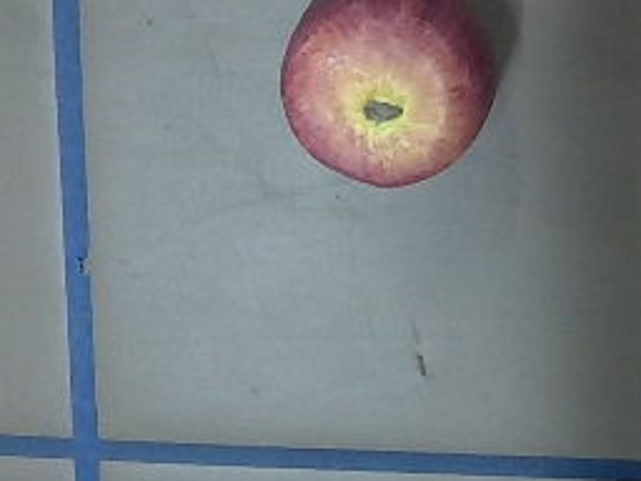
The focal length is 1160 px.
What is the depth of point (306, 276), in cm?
46.7
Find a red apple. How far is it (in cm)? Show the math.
Location: (389, 71)
Opposite edges: (297, 30), (481, 122)
Span in the image = √((481 - 297)² + (122 - 30)²) = 206 px
Physical span ≈ 6.8 cm
Depth = focal length × physical span / span in the image = 1160 × 6.8 / 206 = 38.3 cm
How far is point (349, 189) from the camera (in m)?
0.457
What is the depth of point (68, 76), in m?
0.444
